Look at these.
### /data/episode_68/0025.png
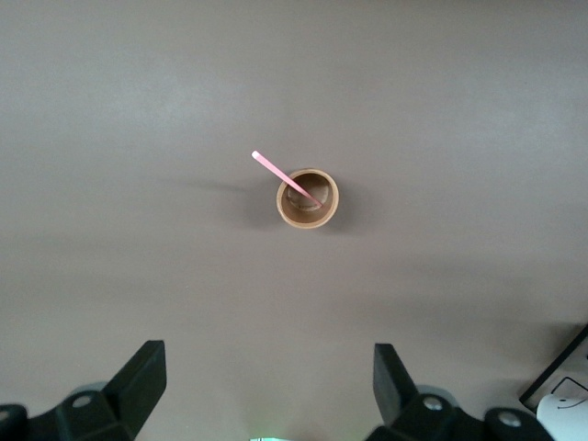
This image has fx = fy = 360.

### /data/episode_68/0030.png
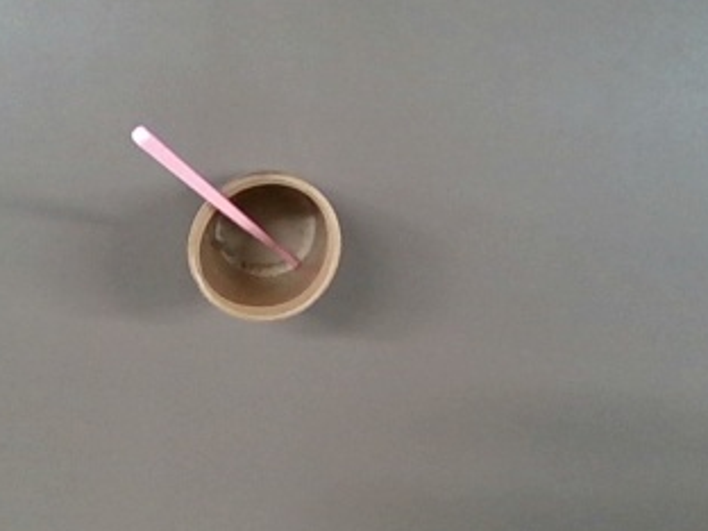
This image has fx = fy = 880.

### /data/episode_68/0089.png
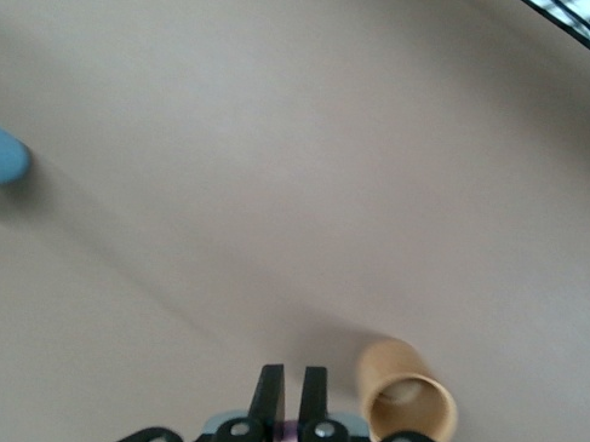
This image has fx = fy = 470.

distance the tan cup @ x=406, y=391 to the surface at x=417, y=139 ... 29 centimetres
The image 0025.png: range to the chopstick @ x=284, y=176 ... 44 centimetres
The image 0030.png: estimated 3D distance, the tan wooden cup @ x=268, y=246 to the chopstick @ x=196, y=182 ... 12 centimetres
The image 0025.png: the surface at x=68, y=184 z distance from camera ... 60 centimetres
